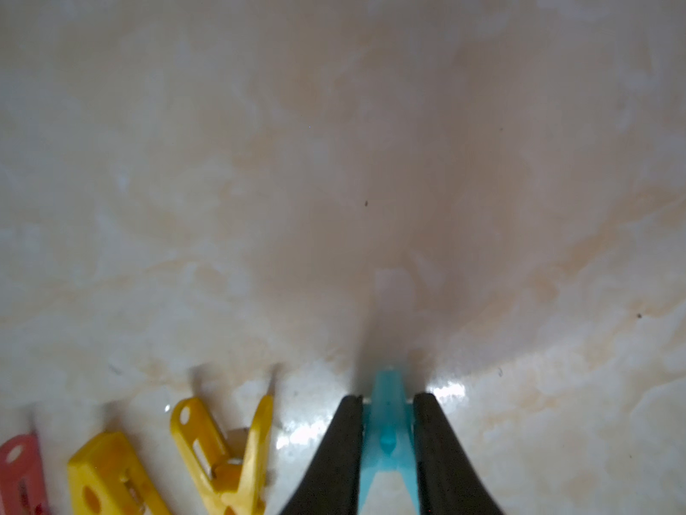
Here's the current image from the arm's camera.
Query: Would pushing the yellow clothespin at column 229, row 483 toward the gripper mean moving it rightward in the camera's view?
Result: yes
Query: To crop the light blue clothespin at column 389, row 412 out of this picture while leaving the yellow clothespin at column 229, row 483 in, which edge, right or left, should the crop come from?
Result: right
